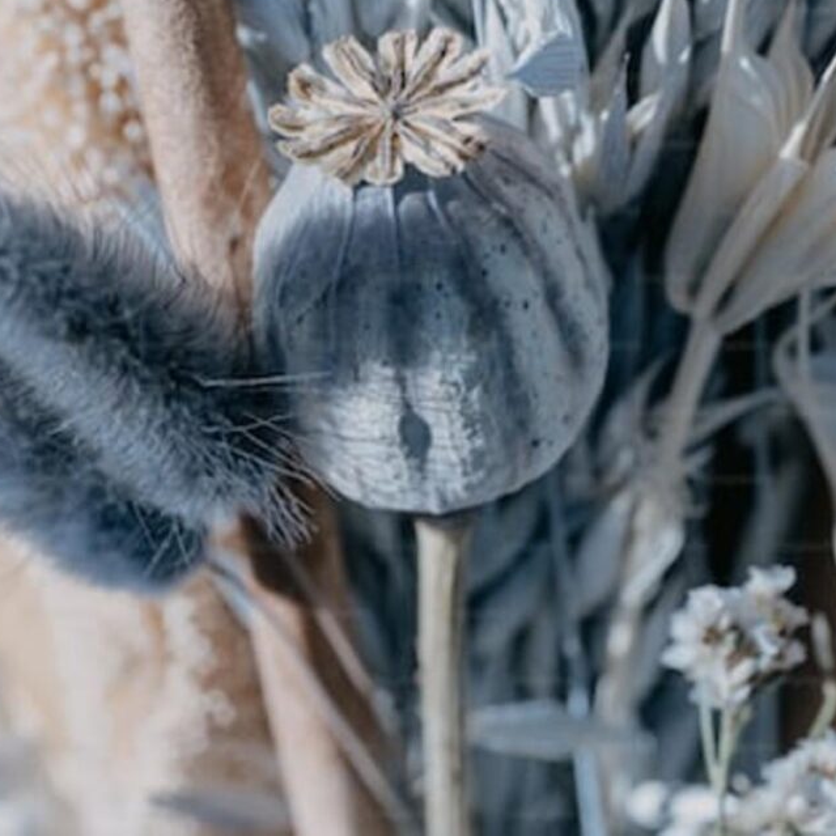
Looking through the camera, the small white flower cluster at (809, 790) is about 330 millimeters away.
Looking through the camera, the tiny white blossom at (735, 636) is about 320 millimeters away.
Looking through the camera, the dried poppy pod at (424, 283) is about 281 millimeters away.
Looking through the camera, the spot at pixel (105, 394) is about 288 millimeters away.
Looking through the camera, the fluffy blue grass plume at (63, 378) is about 288 millimeters away.
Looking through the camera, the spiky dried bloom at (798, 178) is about 302 millimeters away.
